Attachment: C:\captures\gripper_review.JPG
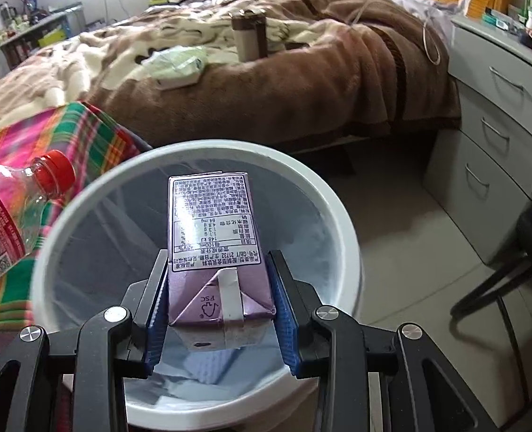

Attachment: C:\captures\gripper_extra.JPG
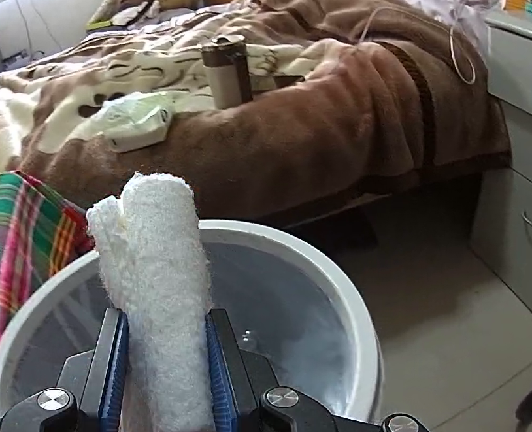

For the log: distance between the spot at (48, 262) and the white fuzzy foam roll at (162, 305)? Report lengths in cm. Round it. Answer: 36
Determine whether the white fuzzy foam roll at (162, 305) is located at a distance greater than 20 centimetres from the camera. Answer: No.
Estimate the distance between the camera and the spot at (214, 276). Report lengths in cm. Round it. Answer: 32
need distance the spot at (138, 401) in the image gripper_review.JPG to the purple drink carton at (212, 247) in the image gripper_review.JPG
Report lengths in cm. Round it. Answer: 12
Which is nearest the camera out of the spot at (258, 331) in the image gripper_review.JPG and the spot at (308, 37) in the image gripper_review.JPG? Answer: spot at (258, 331) in the image gripper_review.JPG
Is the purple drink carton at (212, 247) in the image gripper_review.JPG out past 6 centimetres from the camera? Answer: Yes.
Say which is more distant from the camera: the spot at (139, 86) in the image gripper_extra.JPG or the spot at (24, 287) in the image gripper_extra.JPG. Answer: spot at (139, 86) in the image gripper_extra.JPG
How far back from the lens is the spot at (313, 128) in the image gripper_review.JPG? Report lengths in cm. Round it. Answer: 60
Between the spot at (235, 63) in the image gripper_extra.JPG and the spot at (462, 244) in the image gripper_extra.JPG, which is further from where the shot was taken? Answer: spot at (462, 244) in the image gripper_extra.JPG
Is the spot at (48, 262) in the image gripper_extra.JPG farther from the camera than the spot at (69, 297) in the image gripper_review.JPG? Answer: Yes.
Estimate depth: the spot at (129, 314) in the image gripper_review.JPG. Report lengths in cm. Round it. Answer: 7
